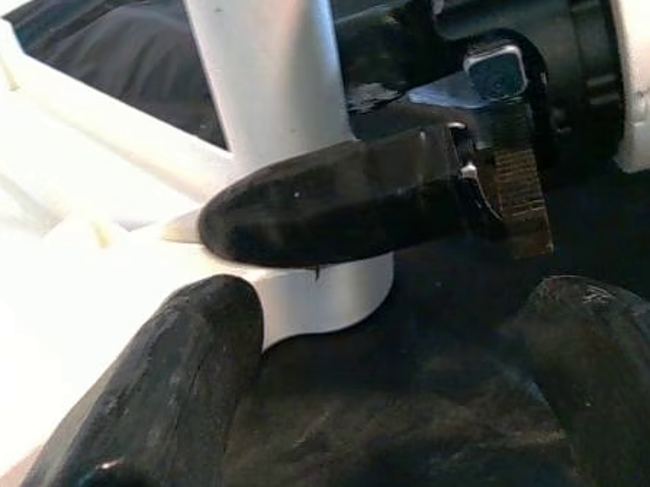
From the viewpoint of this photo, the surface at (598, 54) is 11.5 centimetres away.
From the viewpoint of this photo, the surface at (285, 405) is 18.7 centimetres away.
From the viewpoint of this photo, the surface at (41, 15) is 48.5 centimetres away.
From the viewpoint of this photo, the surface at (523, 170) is 12.1 centimetres away.
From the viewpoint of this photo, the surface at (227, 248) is 15.4 centimetres away.
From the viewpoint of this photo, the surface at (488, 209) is 12.3 centimetres away.
